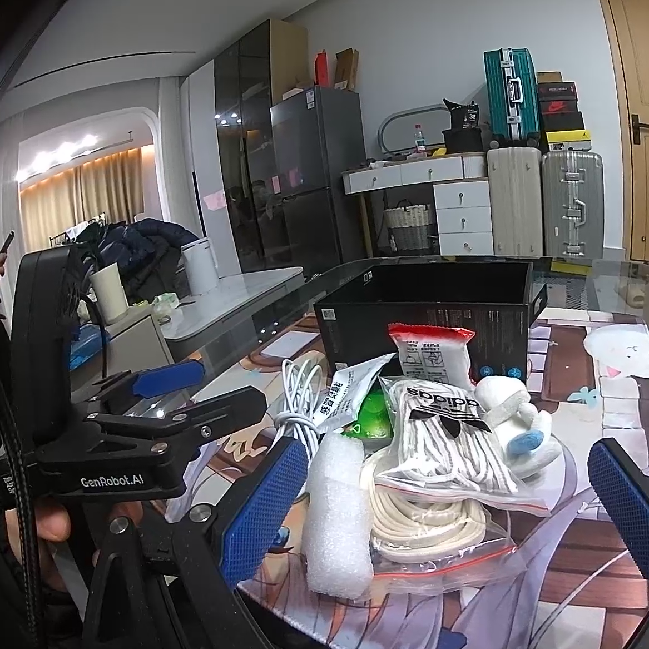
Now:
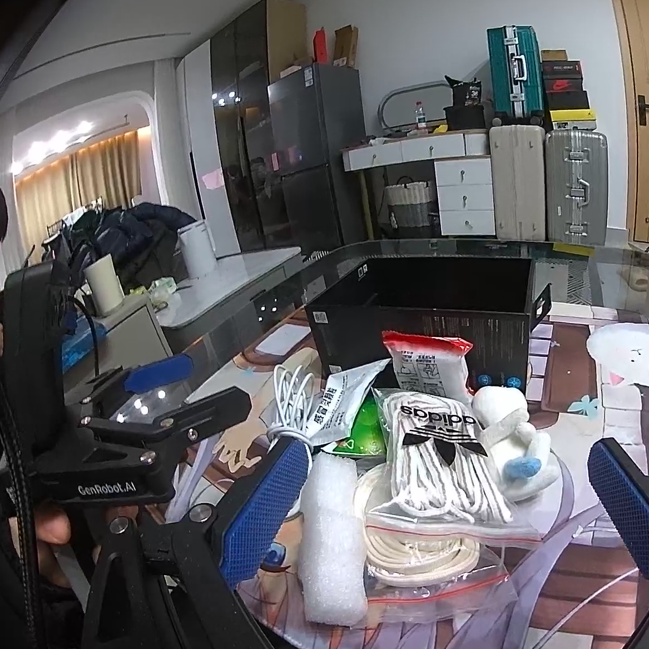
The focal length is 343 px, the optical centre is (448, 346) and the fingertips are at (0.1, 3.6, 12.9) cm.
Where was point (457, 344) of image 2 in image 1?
[460, 332]
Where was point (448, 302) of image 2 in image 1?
[450, 298]
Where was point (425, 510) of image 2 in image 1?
[432, 476]
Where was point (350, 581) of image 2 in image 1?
[356, 548]
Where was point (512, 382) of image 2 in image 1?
[513, 372]
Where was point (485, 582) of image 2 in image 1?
[493, 554]
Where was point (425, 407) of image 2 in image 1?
[430, 391]
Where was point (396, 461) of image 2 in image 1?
[403, 433]
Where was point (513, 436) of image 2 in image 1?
[515, 417]
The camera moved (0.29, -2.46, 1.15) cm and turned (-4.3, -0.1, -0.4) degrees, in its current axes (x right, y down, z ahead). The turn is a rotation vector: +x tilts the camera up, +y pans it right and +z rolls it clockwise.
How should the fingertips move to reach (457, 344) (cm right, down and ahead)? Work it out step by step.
Same point in image 1: (460, 332)
Lens distortion: small
Corrected for the turn = (460, 332) rotated by (4.3, 0.1, 0.4) degrees = (461, 306)
Shift in y = 306 - 344 = -38 px
Pixels from centre = 306 - 346 = -40 px
Depth = (focal length * move down - pixels from centre * move ahead) / shift = (343 * (-2.46) - (-40) * 1.15) / (-38) = (-843.78 - (-46)) / (-38) = -797.78 / (-38) = 21.0 cm
Right of the camera = (x - centre x) * depth / focal length = (457 - 448) * 21.0 / 343 = 0.6 cm
Down from the camera = (y - centre y) * depth / focal length = (344 - 346) * 21.0 / 343 = -0.1 cm
From the fingertips = (right, down, depth) - fingertips = (0.6, -0.1, 21.0) - (0.1, 3.6, 12.9) = (0.5, -3.7, 8.1) cm
Between the fingers? no
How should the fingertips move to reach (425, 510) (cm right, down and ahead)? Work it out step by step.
Same point in image 1: (432, 476)
Lens distortion: too large to triangulate
Estimated depth: about 13.7 cm
Right of the camera: about -1.0 cm
Down from the camera: about 7.2 cm
From the fingertips = (right, down, depth) - fingertips = (-1.0, 7.2, 13.7) - (0.1, 3.6, 12.9) = (-1.1, 3.6, 0.8) cm
Between the fingers? no
